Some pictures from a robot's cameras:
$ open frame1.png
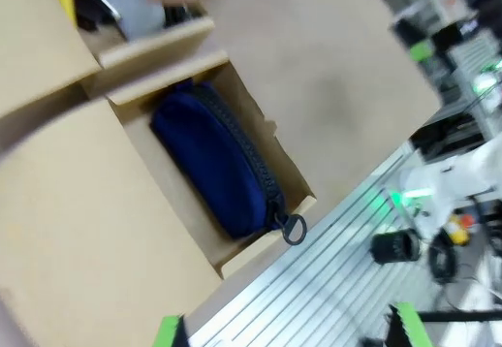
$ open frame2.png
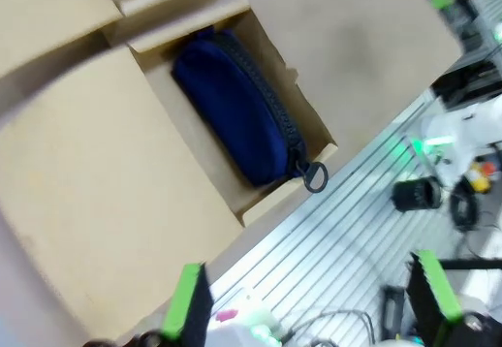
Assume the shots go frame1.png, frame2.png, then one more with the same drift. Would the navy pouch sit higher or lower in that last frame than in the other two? higher
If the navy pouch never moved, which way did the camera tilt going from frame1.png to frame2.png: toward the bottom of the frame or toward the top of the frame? toward the bottom of the frame
